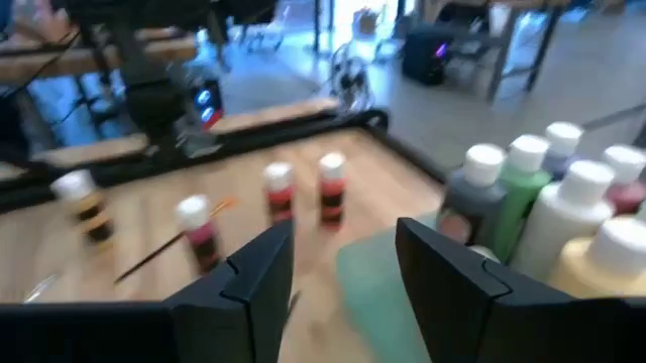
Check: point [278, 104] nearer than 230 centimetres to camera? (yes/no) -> No.
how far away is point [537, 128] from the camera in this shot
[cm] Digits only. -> 251
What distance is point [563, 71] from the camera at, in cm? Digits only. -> 365
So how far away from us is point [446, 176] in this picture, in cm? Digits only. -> 50
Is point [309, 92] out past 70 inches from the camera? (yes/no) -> Yes.
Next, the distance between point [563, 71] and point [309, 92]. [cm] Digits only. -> 292
